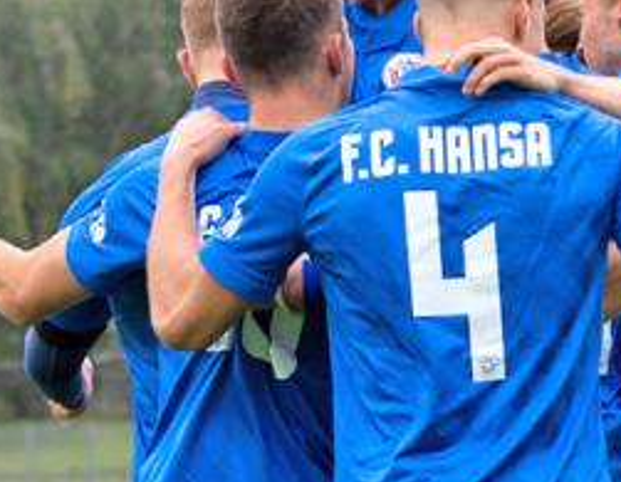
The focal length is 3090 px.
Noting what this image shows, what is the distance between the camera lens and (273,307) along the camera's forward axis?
5757 mm

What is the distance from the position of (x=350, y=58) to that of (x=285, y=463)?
2.59ft

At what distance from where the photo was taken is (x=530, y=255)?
531 centimetres

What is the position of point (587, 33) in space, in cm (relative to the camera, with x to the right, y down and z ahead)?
(57, -43, 640)

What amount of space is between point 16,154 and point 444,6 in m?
45.6

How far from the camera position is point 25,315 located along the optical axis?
20.0ft

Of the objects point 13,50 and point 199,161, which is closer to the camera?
point 199,161

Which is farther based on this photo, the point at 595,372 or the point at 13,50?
the point at 13,50

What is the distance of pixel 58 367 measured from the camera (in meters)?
6.54

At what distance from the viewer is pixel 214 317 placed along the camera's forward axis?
5554 millimetres

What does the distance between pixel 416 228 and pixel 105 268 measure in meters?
0.86

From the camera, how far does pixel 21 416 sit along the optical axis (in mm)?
50430

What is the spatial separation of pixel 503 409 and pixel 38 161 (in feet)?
156

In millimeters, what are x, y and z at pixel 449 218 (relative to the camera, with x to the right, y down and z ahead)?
(238, -38, 5320)

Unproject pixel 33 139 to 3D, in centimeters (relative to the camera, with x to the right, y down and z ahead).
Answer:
(-465, -170, 5244)

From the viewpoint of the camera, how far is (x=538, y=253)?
5314mm

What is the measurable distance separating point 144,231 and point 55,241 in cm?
24

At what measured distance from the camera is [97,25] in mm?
52289

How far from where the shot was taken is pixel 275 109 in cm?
584

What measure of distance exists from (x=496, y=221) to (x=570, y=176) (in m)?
0.15
